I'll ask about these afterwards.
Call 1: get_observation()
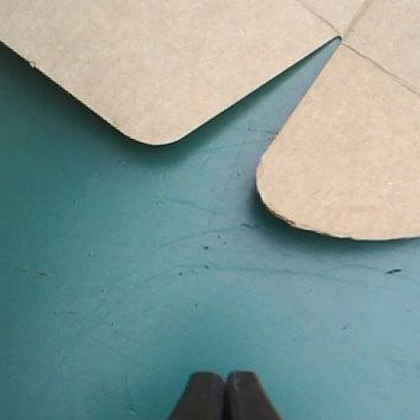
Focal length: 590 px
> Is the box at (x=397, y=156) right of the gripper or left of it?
Right
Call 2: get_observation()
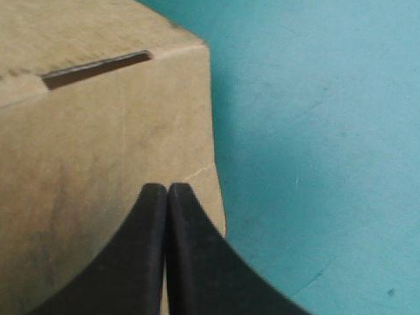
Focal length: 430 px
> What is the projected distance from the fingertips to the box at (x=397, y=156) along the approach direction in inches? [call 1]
Approx. 6.0 in
